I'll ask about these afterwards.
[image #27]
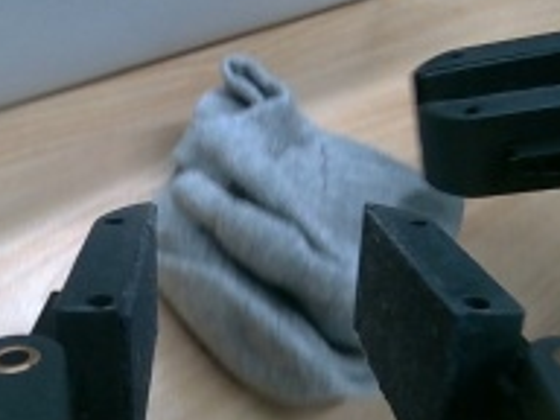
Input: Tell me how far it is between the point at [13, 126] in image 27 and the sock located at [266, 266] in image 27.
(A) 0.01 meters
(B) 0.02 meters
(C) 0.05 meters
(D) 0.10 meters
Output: D
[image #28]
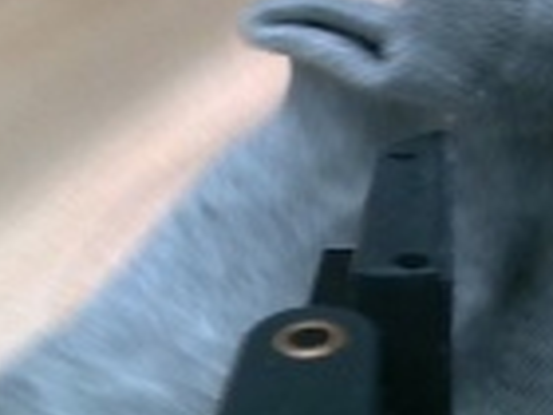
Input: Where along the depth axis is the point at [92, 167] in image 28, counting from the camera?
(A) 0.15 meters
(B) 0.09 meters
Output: A
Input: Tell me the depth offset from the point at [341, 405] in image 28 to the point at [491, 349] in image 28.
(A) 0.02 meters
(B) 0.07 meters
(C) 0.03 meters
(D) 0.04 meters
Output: D
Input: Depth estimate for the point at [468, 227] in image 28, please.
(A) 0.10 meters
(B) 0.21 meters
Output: A
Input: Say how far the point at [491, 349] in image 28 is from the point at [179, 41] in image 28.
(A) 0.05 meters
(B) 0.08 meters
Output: B
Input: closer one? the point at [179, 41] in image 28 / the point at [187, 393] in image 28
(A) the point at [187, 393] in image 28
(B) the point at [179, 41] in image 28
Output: A
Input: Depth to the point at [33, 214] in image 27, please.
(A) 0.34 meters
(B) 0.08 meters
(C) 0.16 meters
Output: C
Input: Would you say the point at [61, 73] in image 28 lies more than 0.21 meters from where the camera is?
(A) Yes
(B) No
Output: B
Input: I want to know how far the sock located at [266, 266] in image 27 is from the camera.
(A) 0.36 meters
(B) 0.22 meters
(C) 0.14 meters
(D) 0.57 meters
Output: C
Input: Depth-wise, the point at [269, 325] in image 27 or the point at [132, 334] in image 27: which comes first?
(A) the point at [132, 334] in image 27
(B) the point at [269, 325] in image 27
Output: A
